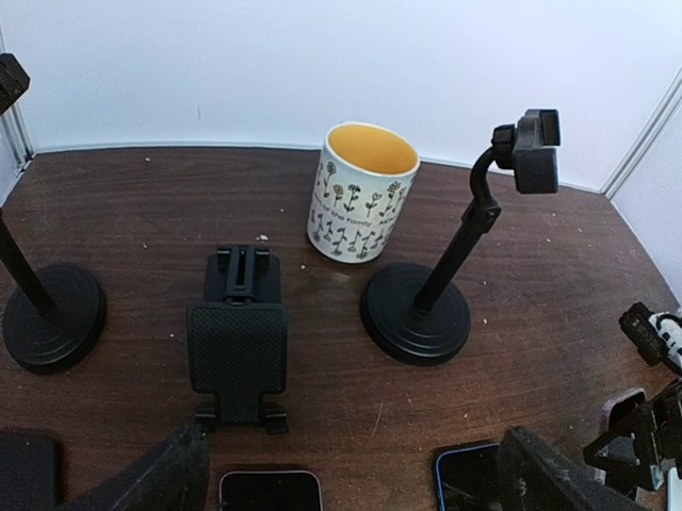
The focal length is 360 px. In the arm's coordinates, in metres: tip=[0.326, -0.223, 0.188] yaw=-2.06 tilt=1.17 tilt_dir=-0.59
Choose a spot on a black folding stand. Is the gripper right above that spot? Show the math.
Black folding stand: at (237, 346)
Where the gripper would land: (297, 497)
Gap right in the picture ≈ -0.053 m
Gap up in the picture ≈ 0.089 m
Picture right, in the arm's axes = (cos(yaw), sin(yaw)) = (cos(-2.06), sin(-2.06)) = (-0.470, -0.883)
Picture up, in the arm's axes = (-sin(yaw), cos(yaw)) = (0.883, -0.470)
Move = gap right × picture right + gap up × picture up = -0.053 × (-0.470, -0.883) + 0.089 × (0.883, -0.470) = (0.103, 0.005) m
New position = tip + move = (0.326, -0.223) + (0.103, 0.005) = (0.429, -0.218) m
Length of the move = √(0.103² + 0.005²) = 0.103 m
Lined up (within 0.02 m)? 0.103 ≥ 0.02, so no
